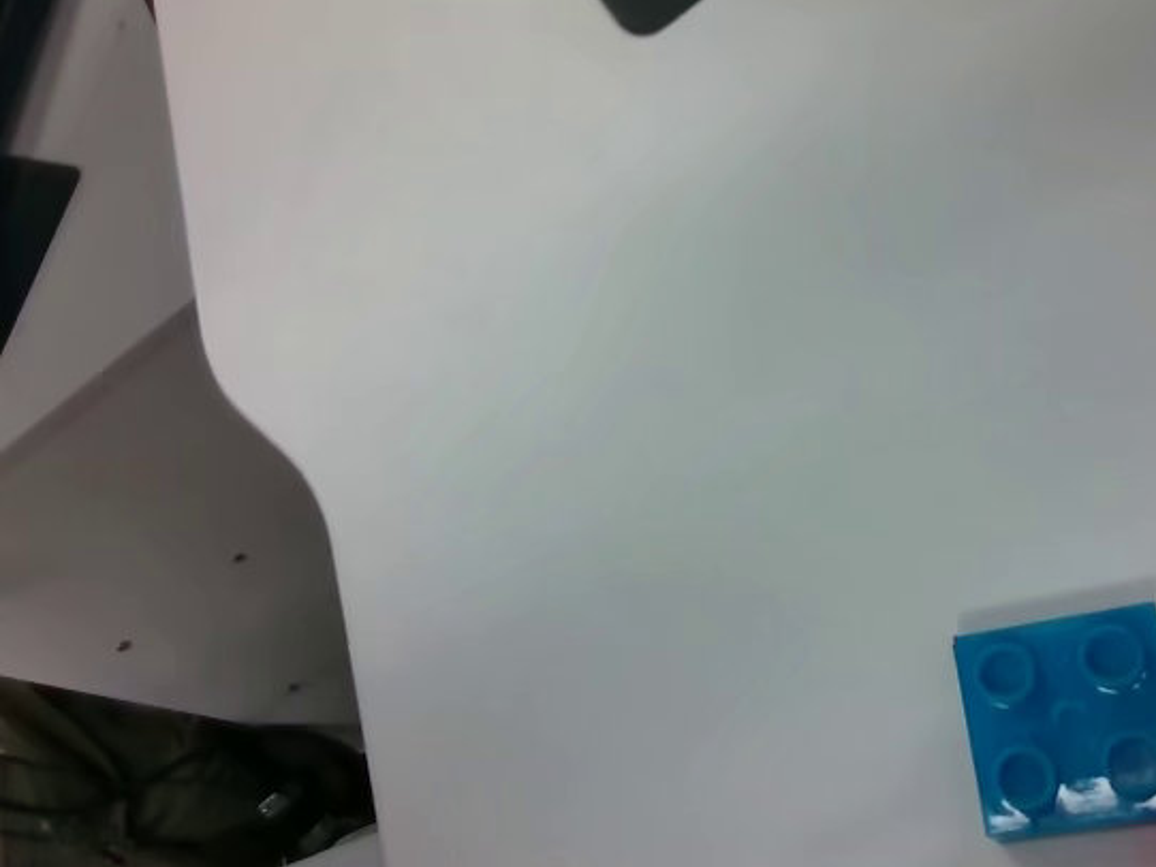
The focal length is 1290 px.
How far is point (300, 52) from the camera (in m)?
0.311
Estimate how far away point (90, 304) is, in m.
0.647
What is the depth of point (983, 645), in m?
0.203
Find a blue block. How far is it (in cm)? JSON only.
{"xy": [1073, 712], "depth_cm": 19.5}
